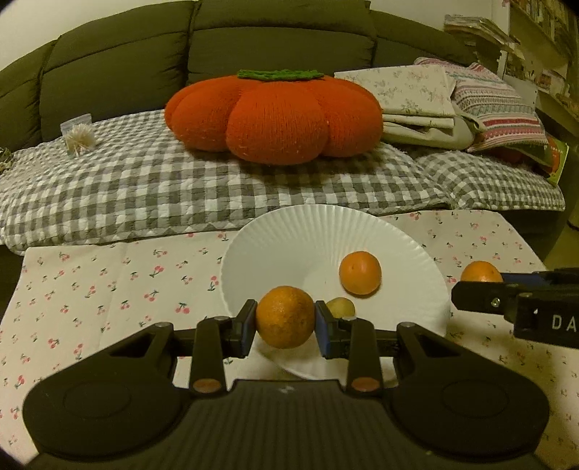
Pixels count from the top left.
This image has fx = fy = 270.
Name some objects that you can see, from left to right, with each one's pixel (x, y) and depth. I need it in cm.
checkered blanket: [139, 181], 32.0 cm
orange pumpkin pillow: [283, 117], 30.2 cm
white plate: [303, 247], 29.1 cm
folded floral fabric: [426, 90], 49.3 cm
folded floral fabric: [439, 123], 47.1 cm
folded floral fabric: [461, 136], 48.0 cm
checkered blanket: [471, 181], 41.6 cm

